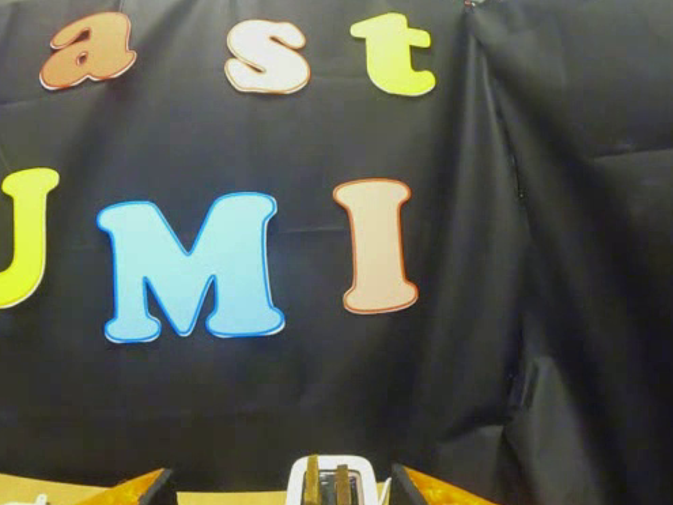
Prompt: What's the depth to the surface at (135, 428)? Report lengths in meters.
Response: 0.757 meters.

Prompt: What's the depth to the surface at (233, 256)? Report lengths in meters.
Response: 0.824 meters.

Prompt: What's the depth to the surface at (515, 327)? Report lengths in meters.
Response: 0.956 meters.

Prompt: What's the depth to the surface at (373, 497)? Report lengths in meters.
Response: 0.491 meters.

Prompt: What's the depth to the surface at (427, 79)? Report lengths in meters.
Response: 0.991 meters.

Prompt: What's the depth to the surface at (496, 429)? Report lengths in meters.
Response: 0.895 meters.

